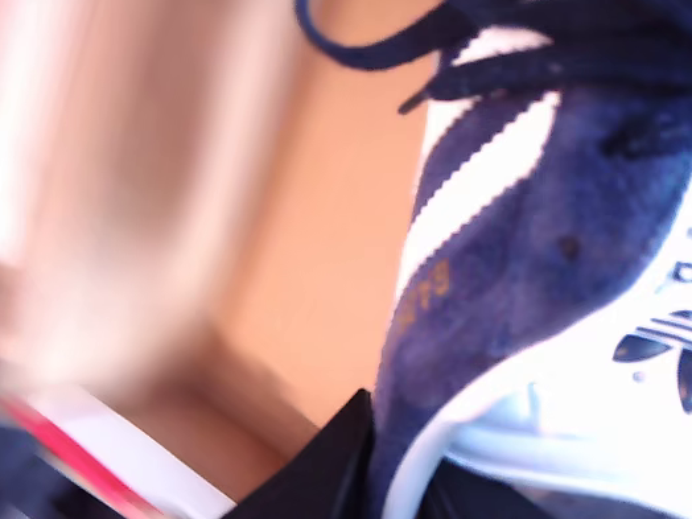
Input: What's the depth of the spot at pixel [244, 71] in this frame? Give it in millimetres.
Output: 348 millimetres.
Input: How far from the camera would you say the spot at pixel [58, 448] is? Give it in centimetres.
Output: 29.4 centimetres.
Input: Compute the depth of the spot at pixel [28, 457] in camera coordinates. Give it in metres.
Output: 0.297 metres.
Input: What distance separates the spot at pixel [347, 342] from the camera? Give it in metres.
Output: 0.346 metres.
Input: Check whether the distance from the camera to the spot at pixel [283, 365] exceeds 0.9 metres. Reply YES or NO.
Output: NO.
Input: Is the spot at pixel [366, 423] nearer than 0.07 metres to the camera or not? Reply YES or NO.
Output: NO.
